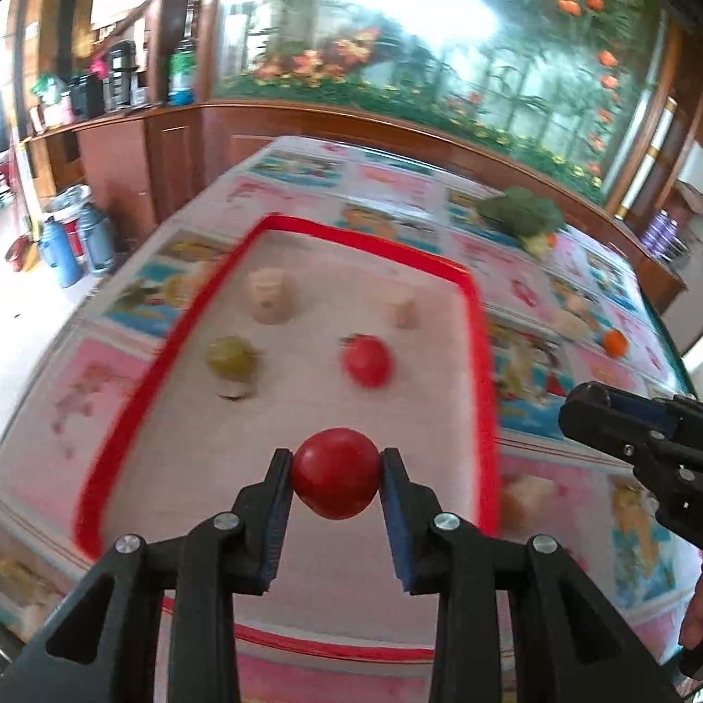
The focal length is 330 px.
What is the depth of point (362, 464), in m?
0.105
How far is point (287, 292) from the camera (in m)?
0.226
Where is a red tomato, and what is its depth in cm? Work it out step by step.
Pixel: (337, 464)
Edges: (306, 503), (369, 440)
Apparent span = sqrt((369 - 306)^2 + (503 - 440)^2) = 89 px
Actual span: about 3.0 cm
Distance from the camera = focal length * actual span / apparent span = 330 * 3.0 / 89 = 11.1 cm
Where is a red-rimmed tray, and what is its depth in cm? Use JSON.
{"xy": [142, 486], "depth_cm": 14.9}
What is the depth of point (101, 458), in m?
0.132
